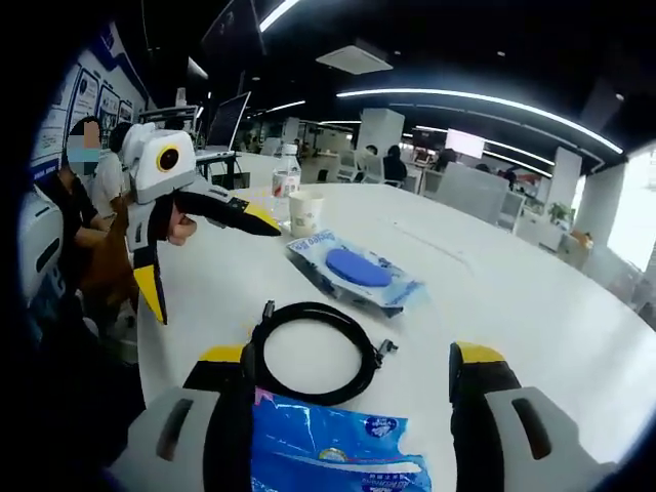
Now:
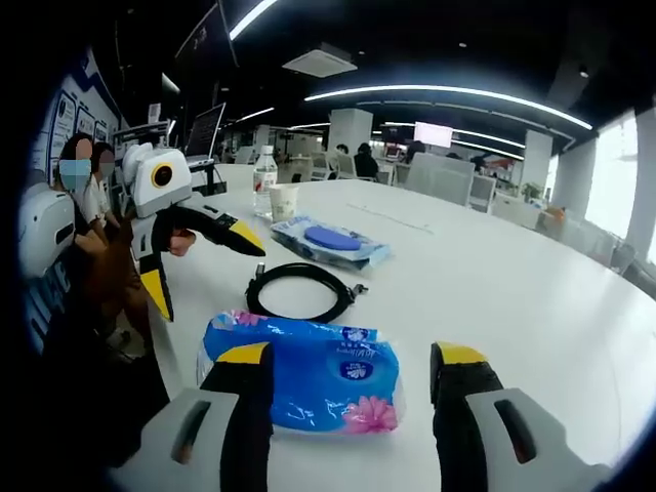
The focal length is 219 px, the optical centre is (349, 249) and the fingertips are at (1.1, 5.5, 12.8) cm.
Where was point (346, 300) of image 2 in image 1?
[372, 366]
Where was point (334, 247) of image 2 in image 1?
[360, 282]
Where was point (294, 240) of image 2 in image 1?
[314, 267]
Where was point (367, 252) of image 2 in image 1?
[399, 295]
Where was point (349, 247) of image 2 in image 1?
[377, 282]
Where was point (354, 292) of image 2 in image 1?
[381, 353]
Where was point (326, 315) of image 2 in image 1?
[347, 388]
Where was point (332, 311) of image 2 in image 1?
[354, 382]
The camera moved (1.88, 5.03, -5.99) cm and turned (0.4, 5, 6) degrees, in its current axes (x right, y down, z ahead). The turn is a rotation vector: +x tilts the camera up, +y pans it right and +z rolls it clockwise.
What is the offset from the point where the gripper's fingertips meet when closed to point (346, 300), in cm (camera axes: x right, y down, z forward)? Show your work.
Match in image 1: (372, 366)
Lens distortion: too large to triangulate
Depth by eye ≈ 23.9 cm
Right of the camera = (x - centre x) · depth / focal length = (346 - 349) · 23.9 / 219 = -0.3 cm
Down from the camera = (y - centre y) · depth / focal length = (300 - 249) · 23.9 / 219 = 5.6 cm
Offset = (right, down, depth) - fingertips = (-0.3, 5.6, 23.9) - (1.1, 5.5, 12.8) = (-1.4, 0.1, 11.1) cm
Would the fingertips close on that exact spot? no
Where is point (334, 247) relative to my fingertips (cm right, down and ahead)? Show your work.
Match in image 1: (360, 282)
Lens distortion: small
With the camera's turn undone = (360, 282) rotated by (-0.4, -5, -6) degrees = (344, 283)
Shift in y = 283 - 247 = 36 px
Pixels from centre = 283 - 249 = 34 px
Depth = (focal length · move down - pixels from centre · move ahead) / shift = (219 · 5.03 - 34 · (-5.99)) / 36 = (1101.57 - (-203.66)) / 36 = 1305.23 / 36 = 36.3 cm
Right of the camera = (x - centre x) · depth / focal length = (334 - 349) · 36.3 / 219 = -2.5 cm
Down from the camera = (y - centre y) · depth / focal length = (247 - 249) · 36.3 / 219 = -0.3 cm
Offset = (right, down, depth) - fingertips = (-2.5, -0.3, 36.3) - (1.1, 5.5, 12.8) = (-3.6, -5.8, 23.5) cm
Would the fingertips close on that exact spot? no
